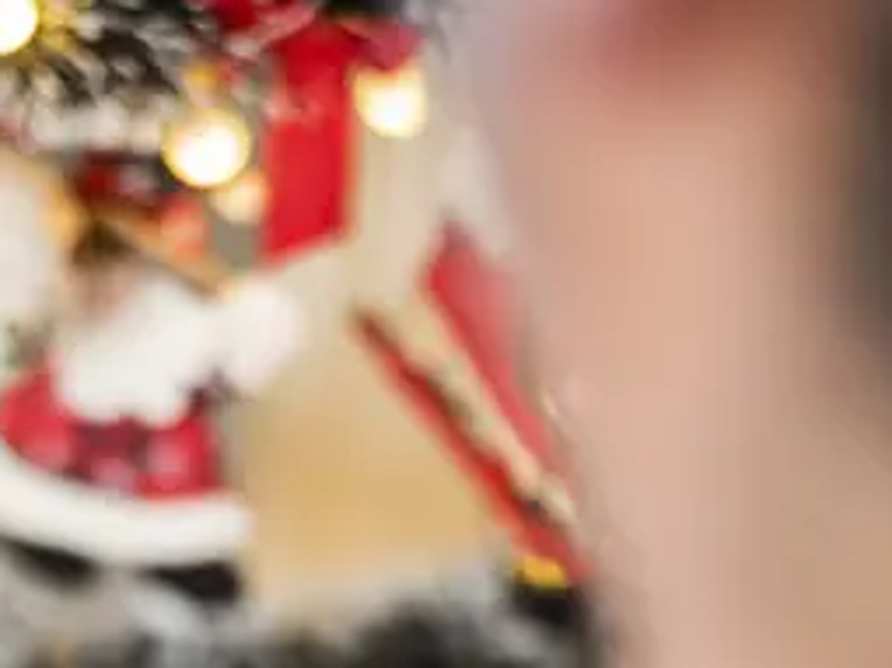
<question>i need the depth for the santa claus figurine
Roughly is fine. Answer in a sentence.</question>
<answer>I'd estimate 118 cm.</answer>
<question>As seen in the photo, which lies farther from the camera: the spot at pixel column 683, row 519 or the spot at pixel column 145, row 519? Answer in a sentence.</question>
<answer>I think the spot at pixel column 145, row 519.</answer>
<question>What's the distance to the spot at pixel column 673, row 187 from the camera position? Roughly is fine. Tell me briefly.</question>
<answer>Looks like 64 cm.</answer>
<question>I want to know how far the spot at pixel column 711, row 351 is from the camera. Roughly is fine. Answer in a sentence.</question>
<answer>Its depth is about 64 cm.</answer>
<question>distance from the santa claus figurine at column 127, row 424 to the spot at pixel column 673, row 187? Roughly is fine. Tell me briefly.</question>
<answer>55 cm or so.</answer>
